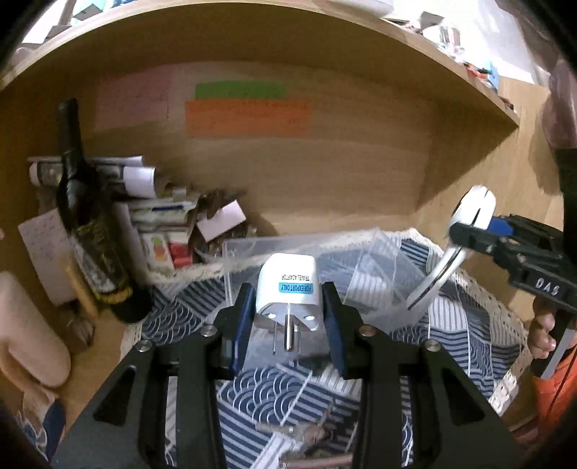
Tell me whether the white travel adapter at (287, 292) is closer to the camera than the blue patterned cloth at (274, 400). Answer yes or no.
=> yes
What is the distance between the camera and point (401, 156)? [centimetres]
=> approximately 41.0 centimetres
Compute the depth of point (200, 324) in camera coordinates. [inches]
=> approximately 9.5 inches
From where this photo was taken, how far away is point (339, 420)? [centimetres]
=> approximately 15.8 centimetres
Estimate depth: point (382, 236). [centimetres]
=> approximately 33.9 centimetres
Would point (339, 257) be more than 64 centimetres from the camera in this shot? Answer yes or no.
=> no
